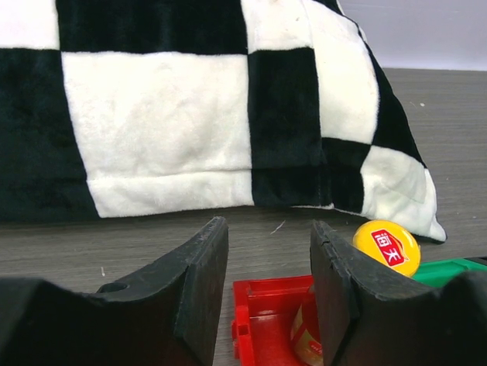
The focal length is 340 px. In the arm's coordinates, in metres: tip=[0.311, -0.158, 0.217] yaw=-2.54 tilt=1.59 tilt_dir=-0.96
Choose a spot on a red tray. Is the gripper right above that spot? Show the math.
Red tray: at (268, 298)
Going straight down, the gripper lands at: (247, 325)
Error right in the image: about 0.019 m
Error up in the image: about 0.037 m
Image right, in the arm's axes = (cos(yaw), sin(yaw)) = (cos(-2.54), sin(-2.54)) = (-0.824, -0.566)
Image up, in the arm's axes = (-sin(yaw), cos(yaw)) = (0.566, -0.824)
Move = error right * image right + error up * image up = 0.019 * (-0.824, -0.566) + 0.037 * (0.566, -0.824) = (0.005, -0.041) m
Goal = tip + move = (0.311, -0.158) + (0.005, -0.041) = (0.316, -0.199) m
Length of the move = sqrt(0.005^2 + (-0.041)^2) = 0.041 m
Lined up (within 0.02 m)? 0.041 >= 0.02, so no
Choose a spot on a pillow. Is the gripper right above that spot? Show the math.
Pillow: at (154, 106)
Going straight down, the gripper lands at: (247, 325)
Error right in the image: about -0.090 m
Error up in the image: about 0.146 m
Image right, in the arm's axes = (cos(yaw), sin(yaw)) = (cos(-2.54), sin(-2.54)) = (-0.824, -0.566)
Image up, in the arm's axes = (-sin(yaw), cos(yaw)) = (0.566, -0.824)
Move = error right * image right + error up * image up = -0.090 * (-0.824, -0.566) + 0.146 * (0.566, -0.824) = (0.157, -0.069) m
Goal = tip + move = (0.311, -0.158) + (0.157, -0.069) = (0.468, -0.227) m
Length of the move = sqrt(0.157^2 + (-0.069)^2) = 0.171 m
Lined up (within 0.02 m)? 0.171 >= 0.02, so no
